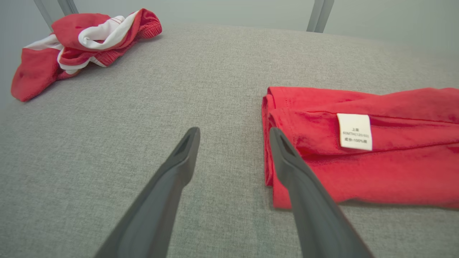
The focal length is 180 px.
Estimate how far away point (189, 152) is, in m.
0.087
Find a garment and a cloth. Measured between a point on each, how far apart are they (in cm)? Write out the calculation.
Garment: at (403, 173), depth ≈ 13.6 cm
Cloth: at (93, 38), depth ≈ 20.5 cm
Difference across the image ≈ 33.7 cm
Depth difference = 20.5 − 13.6 = 6.9 cm
Total distance = √(difference across the image² + depth difference²) = √(33.7² + 6.9²) = 34.4 cm
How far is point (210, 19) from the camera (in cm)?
63.8
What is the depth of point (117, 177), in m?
0.140
